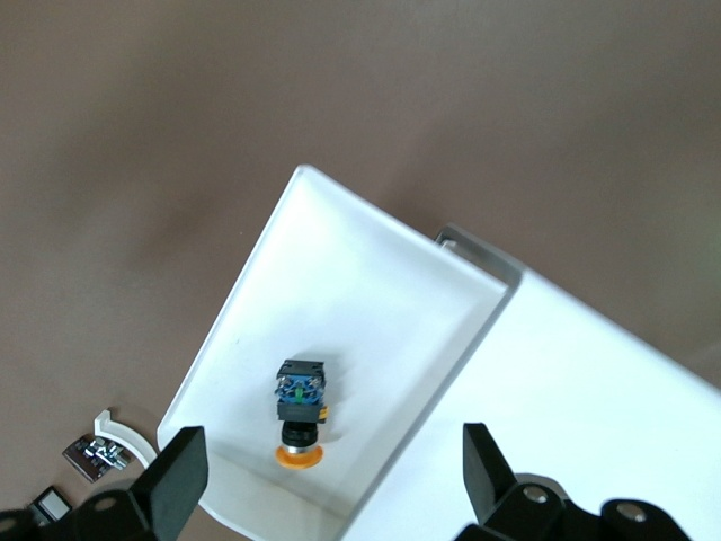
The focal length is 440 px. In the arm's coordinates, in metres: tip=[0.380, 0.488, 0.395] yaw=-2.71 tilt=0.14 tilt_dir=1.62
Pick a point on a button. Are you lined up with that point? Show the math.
Button: at (300, 411)
Spot straight below the gripper: (358, 291)
Error right in the image ≈ -0.046 m
Error up in the image ≈ -0.087 m
Image right, in the arm's axes = (cos(yaw), sin(yaw)) = (cos(-2.71), sin(-2.71)) = (-0.908, -0.418)
Image up, in the arm's axes = (-sin(yaw), cos(yaw)) = (0.418, -0.908)
Move = error right × image right + error up × image up = -0.046 × (-0.908, -0.418) + (-0.087) × (0.418, -0.908) = (0.005, 0.098) m
New position = tip + move = (0.380, 0.488) + (0.005, 0.098) = (0.385, 0.586) m
Distance to move = √(0.005² + 0.098²) = 0.098 m
Lined up (within 0.02 m)? 0.098 ≥ 0.02, so no
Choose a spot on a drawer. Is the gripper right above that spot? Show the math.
Drawer: at (338, 304)
Spot straight below the gripper: (358, 291)
Error right in the image ≈ -0.016 m
Error up in the image ≈ -0.011 m
Image right, in the arm's axes = (cos(yaw), sin(yaw)) = (cos(-2.71), sin(-2.71)) = (-0.908, -0.418)
Image up, in the arm's axes = (-sin(yaw), cos(yaw)) = (0.418, -0.908)
Move = error right × image right + error up × image up = -0.016 × (-0.908, -0.418) + (-0.011) × (0.418, -0.908) = (0.010, 0.017) m
New position = tip + move = (0.380, 0.488) + (0.010, 0.017) = (0.390, 0.505) m
Distance to move = √(0.010² + 0.017²) = 0.01972 m
Lined up (within 0.02 m)? 0.01972 < 0.02, so yes
